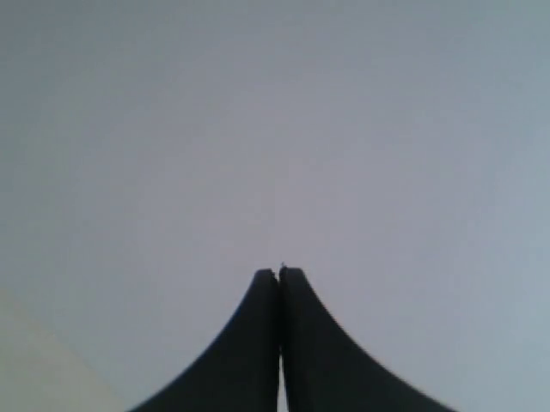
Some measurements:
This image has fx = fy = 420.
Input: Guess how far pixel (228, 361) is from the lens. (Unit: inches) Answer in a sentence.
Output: The camera sees pixel (228, 361) at a depth of 2.9 in.
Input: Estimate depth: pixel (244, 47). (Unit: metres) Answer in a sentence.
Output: Seen from the camera, pixel (244, 47) lies at a depth of 0.671 m.
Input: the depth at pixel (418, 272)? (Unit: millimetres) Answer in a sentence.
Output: In camera coordinates, pixel (418, 272) has a depth of 664 mm.
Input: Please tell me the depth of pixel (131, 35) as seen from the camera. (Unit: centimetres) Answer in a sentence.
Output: In this image, the depth of pixel (131, 35) is roughly 67.0 cm.
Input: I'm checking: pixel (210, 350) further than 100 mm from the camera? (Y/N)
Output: N.
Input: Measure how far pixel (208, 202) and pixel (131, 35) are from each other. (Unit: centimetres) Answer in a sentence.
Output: The estimated distance from pixel (131, 35) to pixel (208, 202) is 28.8 cm.
